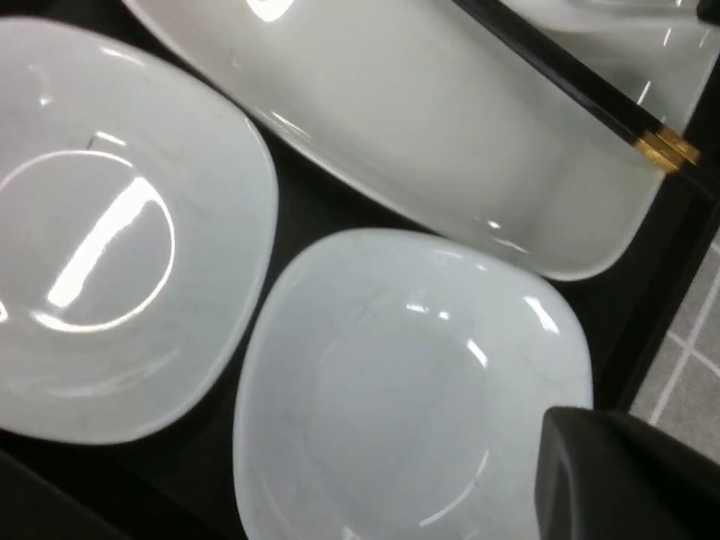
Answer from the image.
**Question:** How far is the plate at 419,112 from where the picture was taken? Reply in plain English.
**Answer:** The distance between the lens and the plate at 419,112 is 276 mm.

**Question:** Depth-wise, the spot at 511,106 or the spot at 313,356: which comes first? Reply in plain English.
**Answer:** When the spot at 511,106 and the spot at 313,356 are compared by distance to the camera, the closer is the spot at 313,356.

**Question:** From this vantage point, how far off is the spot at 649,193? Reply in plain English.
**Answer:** The spot at 649,193 lies at roughly 284 mm from the camera.

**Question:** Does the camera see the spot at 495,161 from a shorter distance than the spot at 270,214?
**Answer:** No.

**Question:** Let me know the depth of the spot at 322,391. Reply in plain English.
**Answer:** The camera is separated from the spot at 322,391 by 248 mm.

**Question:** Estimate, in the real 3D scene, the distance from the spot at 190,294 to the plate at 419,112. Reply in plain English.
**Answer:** The 3D distance between the spot at 190,294 and the plate at 419,112 comes to 118 mm.

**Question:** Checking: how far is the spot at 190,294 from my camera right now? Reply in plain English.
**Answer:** The photo places the spot at 190,294 at a depth of 236 mm.

